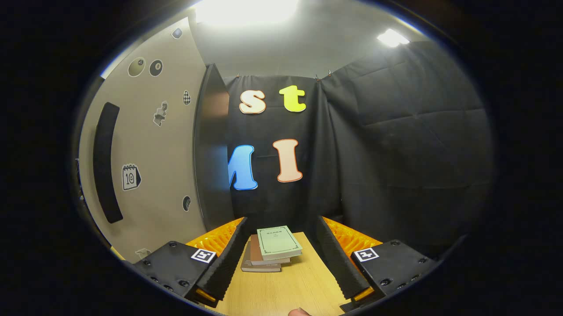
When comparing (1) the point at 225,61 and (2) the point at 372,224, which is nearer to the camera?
(2) the point at 372,224

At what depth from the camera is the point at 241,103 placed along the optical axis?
821 millimetres

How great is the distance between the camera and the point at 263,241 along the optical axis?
54.1cm

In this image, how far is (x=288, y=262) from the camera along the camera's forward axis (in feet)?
1.428

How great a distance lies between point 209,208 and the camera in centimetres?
37.1

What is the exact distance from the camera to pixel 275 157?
84.2 cm

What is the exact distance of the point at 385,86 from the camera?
447 mm

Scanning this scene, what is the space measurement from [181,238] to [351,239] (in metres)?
0.333

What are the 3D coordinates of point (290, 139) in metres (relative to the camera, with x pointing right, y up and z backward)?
(0.052, 0.157, -0.866)

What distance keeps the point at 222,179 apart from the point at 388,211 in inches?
30.90

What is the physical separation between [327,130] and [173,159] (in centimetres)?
81.8

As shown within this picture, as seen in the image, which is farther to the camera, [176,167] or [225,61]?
[225,61]

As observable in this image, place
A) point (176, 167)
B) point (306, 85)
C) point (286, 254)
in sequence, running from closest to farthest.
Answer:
point (176, 167)
point (286, 254)
point (306, 85)

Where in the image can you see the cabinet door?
[144, 167]

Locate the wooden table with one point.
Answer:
(285, 289)

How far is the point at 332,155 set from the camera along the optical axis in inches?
31.37

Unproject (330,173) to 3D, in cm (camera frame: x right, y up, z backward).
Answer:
(29.3, -8.1, -80.2)

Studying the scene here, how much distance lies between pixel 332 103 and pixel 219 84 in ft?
2.234

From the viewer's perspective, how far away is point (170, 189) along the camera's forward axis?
22.1 centimetres
